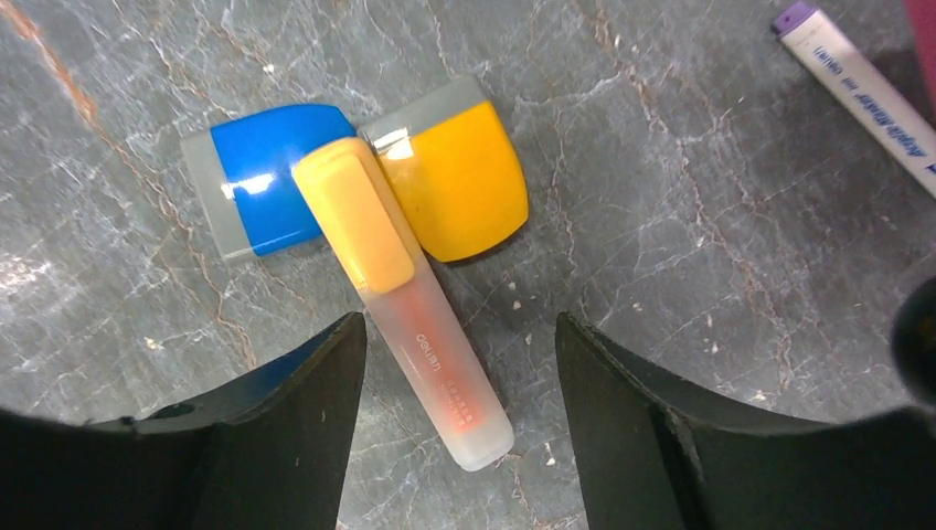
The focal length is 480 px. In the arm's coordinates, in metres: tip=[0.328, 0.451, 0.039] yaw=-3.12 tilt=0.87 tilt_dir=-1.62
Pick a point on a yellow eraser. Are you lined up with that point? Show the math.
Yellow eraser: at (464, 178)
Spot straight below the gripper: (459, 318)
Offset right in the picture ≈ 0.001 m
Offset up in the picture ≈ 0.044 m
Picture right, in the arm's axes = (cos(yaw), sin(yaw)) = (cos(-3.12), sin(-3.12)) = (-1.000, -0.022)
Picture up, in the arm's axes = (-sin(yaw), cos(yaw)) = (0.022, -1.000)
Move = offset right × picture right + offset up × picture up = 0.001 × (-1.000, -0.022) + 0.044 × (0.022, -1.000) = (0.000, -0.044) m
Goal = tip + move = (0.328, 0.451) + (0.000, -0.044) = (0.328, 0.407) m
Distance to move = √(0.000² + (-0.044)²) = 0.044 m
Lined up (within 0.02 m)? 0.044 ≥ 0.02, so no
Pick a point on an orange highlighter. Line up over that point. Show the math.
Orange highlighter: at (403, 301)
Spot straight below the gripper: (459, 318)
Offset right in the picture ≈ -0.018 m
Offset up in the picture ≈ 0.006 m
Picture right, in the arm's axes = (cos(yaw), sin(yaw)) = (cos(-3.12), sin(-3.12)) = (-1.000, -0.022)
Picture up, in the arm's axes = (-sin(yaw), cos(yaw)) = (0.022, -1.000)
Move = offset right × picture right + offset up × picture up = -0.018 × (-1.000, -0.022) + 0.006 × (0.022, -1.000) = (0.018, -0.006) m
Goal = tip + move = (0.328, 0.451) + (0.018, -0.006) = (0.346, 0.445) m
Distance to move = √(0.018² + (-0.006)²) = 0.019 m
Already lined up (within 0.02 m)? 0.019 < 0.02, so yes
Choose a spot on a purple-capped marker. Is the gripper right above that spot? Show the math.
Purple-capped marker: at (855, 77)
Spot straight below the gripper: (459, 318)
Offset right in the picture ≈ 0.141 m
Offset up in the picture ≈ 0.083 m
Picture right, in the arm's axes = (cos(yaw), sin(yaw)) = (cos(-3.12), sin(-3.12)) = (-1.000, -0.022)
Picture up, in the arm's axes = (-sin(yaw), cos(yaw)) = (0.022, -1.000)
Move = offset right × picture right + offset up × picture up = 0.141 × (-1.000, -0.022) + 0.083 × (0.022, -1.000) = (-0.139, -0.086) m
Goal = tip + move = (0.328, 0.451) + (-0.139, -0.086) = (0.189, 0.365) m
Distance to move = √((-0.139)² + (-0.086)²) = 0.163 m
Lined up (within 0.02 m)? 0.163 ≥ 0.02, so no
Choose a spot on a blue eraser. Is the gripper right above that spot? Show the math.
Blue eraser: at (256, 182)
Spot straight below the gripper: (459, 318)
Offset right in the picture ≈ -0.063 m
Offset up in the picture ≈ 0.042 m
Picture right, in the arm's axes = (cos(yaw), sin(yaw)) = (cos(-3.12), sin(-3.12)) = (-1.000, -0.022)
Picture up, in the arm's axes = (-sin(yaw), cos(yaw)) = (0.022, -1.000)
Move = offset right × picture right + offset up × picture up = -0.063 × (-1.000, -0.022) + 0.042 × (0.022, -1.000) = (0.064, -0.041) m
Goal = tip + move = (0.328, 0.451) + (0.064, -0.041) = (0.392, 0.410) m
Distance to move = √(0.064² + (-0.041)²) = 0.076 m
Lined up (within 0.02 m)? 0.076 ≥ 0.02, so no
